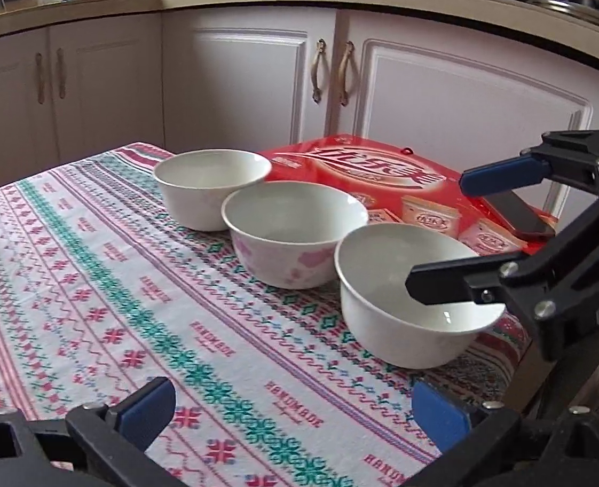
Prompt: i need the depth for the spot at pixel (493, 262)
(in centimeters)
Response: 13.1

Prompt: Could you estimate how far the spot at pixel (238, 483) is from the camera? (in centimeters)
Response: 16.3

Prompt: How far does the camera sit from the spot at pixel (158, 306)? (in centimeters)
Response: 27.1

